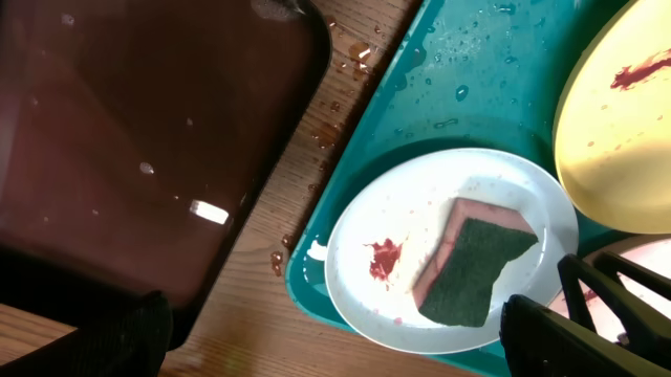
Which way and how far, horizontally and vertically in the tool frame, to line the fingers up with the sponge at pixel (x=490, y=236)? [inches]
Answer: To center the sponge at pixel (x=490, y=236) on the tool axis, the gripper moves 4.1in to the right and 2.3in down.
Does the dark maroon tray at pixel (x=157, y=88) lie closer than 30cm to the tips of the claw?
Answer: yes
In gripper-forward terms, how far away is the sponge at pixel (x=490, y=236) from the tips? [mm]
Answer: Around 123mm forward.
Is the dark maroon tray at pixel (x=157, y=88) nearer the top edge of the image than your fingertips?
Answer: Yes.
